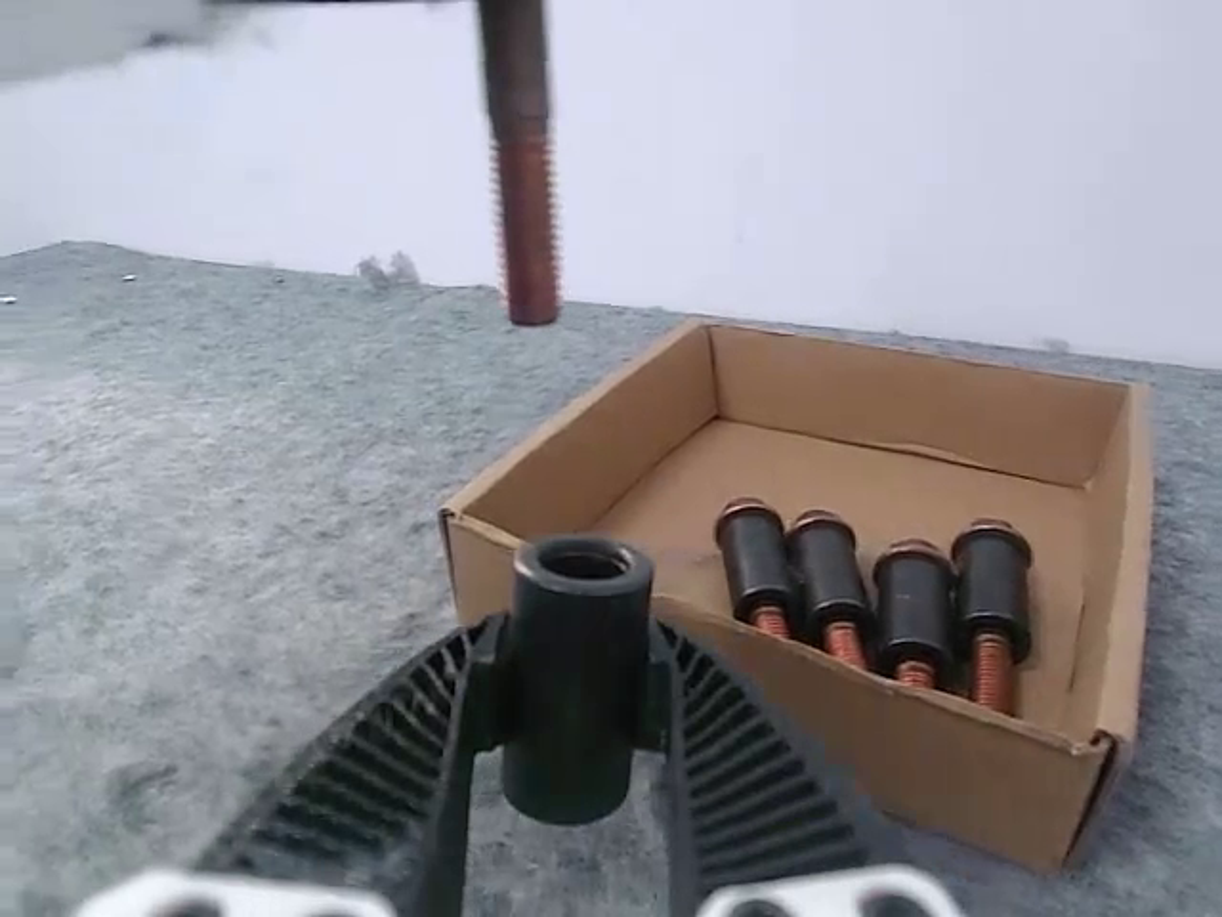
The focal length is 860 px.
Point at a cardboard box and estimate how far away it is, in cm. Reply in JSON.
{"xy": [898, 409], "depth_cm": 30.4}
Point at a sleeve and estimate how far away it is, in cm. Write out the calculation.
Location: (579, 612)
Opposite edges: (566, 824), (579, 536)
Size in pixels = sqrt((579 - 566)**2 + (824 - 536)**2) = 288 px
Physical size ~ 4.0 cm
Depth = focal length * physical size / size in pixels = 860 * 4.0 / 288 = 11.9 cm
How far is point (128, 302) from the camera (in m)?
0.51
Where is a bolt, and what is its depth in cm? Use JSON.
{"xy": [522, 172], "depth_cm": 11.6}
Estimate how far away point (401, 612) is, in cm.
24.8
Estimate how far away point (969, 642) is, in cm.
21.7
